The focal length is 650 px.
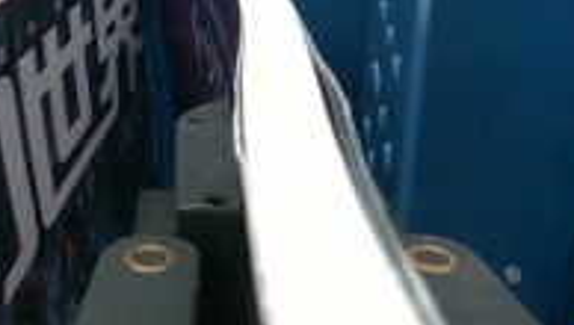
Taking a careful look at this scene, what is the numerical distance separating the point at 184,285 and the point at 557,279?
211 millimetres

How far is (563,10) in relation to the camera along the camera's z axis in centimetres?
19.5

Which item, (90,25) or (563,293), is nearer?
(90,25)

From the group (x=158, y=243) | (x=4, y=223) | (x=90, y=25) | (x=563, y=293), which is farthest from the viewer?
(x=563, y=293)

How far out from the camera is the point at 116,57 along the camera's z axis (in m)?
0.171

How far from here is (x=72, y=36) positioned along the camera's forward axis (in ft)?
0.454

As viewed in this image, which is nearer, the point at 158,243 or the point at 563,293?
the point at 158,243

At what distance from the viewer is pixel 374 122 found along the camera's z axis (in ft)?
0.570

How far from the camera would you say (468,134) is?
0.711ft

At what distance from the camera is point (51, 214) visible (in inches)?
5.49

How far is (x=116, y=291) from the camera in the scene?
0.066m

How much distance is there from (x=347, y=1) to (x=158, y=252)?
0.459ft

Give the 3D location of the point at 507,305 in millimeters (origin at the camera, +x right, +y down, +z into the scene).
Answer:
(21, 14, 68)

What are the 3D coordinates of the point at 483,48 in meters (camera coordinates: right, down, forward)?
(0.058, -0.035, 0.201)

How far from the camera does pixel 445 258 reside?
0.075 metres

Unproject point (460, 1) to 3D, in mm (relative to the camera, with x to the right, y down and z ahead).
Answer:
(50, -48, 194)

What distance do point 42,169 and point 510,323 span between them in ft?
0.326

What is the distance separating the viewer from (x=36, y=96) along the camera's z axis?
0.125 m

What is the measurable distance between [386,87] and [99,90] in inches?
2.80

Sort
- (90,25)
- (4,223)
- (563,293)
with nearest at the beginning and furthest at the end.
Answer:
(4,223), (90,25), (563,293)

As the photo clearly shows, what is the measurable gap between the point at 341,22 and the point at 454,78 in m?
0.039

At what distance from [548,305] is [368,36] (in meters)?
0.128
